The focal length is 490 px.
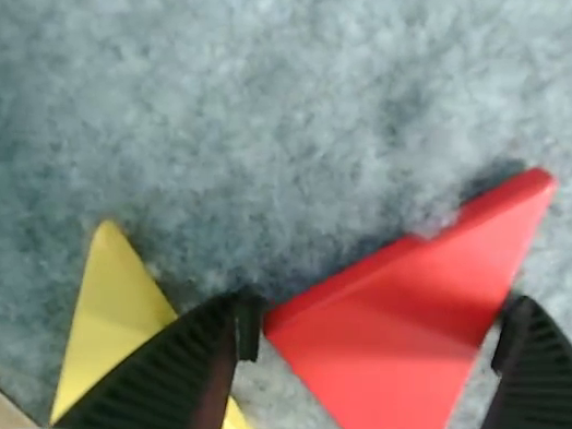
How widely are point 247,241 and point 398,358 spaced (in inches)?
1.74

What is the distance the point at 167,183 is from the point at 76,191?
0.02 meters

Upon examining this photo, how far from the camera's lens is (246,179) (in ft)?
0.34

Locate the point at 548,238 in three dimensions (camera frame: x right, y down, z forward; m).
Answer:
(0.057, 0.005, 0.108)

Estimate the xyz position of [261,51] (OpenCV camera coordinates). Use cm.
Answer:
(-0.5, -3.1, 9.3)

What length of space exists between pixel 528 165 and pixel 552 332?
34mm

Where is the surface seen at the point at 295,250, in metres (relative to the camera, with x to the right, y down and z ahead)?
(0.002, 0.008, 0.112)

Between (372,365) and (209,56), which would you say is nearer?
(209,56)

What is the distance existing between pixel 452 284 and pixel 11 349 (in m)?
0.11

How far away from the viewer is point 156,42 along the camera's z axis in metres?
0.09

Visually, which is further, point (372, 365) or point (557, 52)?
point (372, 365)

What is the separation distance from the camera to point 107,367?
11.5 cm

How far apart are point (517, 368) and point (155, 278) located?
0.257 feet

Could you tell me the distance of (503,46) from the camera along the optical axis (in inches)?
3.59

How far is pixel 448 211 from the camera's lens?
0.11 m

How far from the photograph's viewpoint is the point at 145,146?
10.2 centimetres

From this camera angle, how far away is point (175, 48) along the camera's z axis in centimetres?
9.3

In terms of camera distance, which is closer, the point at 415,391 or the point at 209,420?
the point at 209,420

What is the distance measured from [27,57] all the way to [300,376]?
3.53 inches

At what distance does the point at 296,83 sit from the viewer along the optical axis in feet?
0.31

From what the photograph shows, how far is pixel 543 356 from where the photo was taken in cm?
9.4
